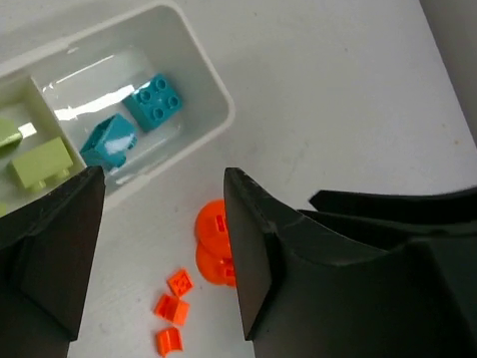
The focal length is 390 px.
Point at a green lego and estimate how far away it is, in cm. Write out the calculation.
Pixel: (47, 161)
Opposite edges: (18, 178), (68, 154)
Apparent size = √((68 − 18)² + (178 − 154)²) = 55 px
True size ≈ 3.2 cm
Depth = focal length × true size / apparent size = 390 × 3.2 / 55 = 22.7 cm
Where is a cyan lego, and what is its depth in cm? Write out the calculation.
Pixel: (154, 102)
Opposite edges: (134, 117), (173, 89)
Apparent size = √((173 − 134)² + (117 − 89)²) = 48 px
True size ≈ 3.7 cm
Depth = focal length × true size / apparent size = 390 × 3.7 / 48 = 30.1 cm
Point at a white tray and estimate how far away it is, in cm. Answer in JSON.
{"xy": [58, 89], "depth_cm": 28.0}
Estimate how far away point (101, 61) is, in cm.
29.9
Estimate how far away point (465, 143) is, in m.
0.520
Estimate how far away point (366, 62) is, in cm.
45.0
